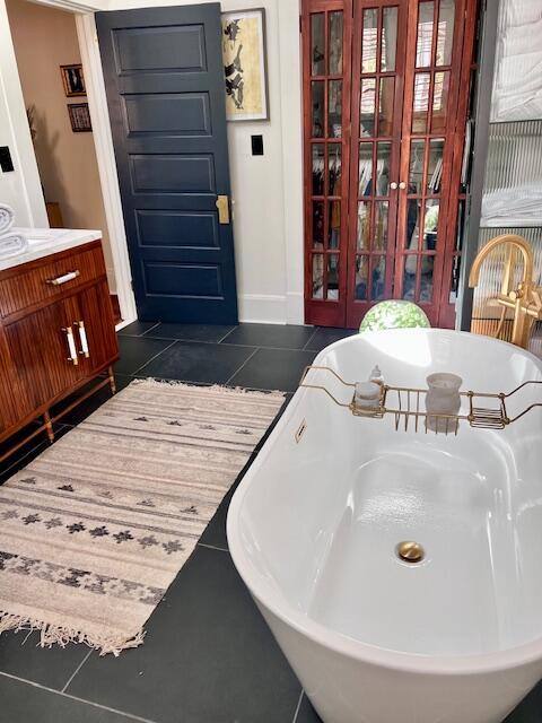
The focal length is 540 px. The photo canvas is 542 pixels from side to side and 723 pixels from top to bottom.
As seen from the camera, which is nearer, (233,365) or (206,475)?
(206,475)

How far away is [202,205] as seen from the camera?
368 centimetres

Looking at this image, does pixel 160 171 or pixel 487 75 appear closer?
pixel 487 75

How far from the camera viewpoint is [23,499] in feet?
7.18

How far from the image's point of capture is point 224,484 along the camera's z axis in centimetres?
226

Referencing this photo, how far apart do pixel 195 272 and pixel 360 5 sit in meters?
1.92

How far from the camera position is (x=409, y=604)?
158cm

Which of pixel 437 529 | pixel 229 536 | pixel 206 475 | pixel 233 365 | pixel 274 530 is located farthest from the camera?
pixel 233 365

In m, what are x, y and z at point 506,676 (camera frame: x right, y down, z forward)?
(0.41, 0.55, 0.94)

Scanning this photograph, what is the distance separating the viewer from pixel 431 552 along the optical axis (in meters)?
1.79

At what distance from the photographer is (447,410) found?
5.95 feet

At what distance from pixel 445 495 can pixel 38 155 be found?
418 centimetres

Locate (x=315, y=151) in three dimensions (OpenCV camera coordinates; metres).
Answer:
(0.29, -1.34, 3.47)

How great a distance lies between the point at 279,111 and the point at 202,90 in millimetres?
495

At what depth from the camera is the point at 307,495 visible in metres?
1.79

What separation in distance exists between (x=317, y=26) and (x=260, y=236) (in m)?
1.30

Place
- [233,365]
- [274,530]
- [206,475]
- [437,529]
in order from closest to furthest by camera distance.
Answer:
[274,530]
[437,529]
[206,475]
[233,365]

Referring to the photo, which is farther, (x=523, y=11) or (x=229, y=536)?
(x=523, y=11)

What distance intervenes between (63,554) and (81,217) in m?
3.38

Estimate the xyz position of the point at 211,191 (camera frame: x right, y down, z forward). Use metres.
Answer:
(-0.40, -1.14, 3.62)

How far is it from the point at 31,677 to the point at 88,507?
71cm

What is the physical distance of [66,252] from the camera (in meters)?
2.53

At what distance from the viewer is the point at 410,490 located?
2133 mm
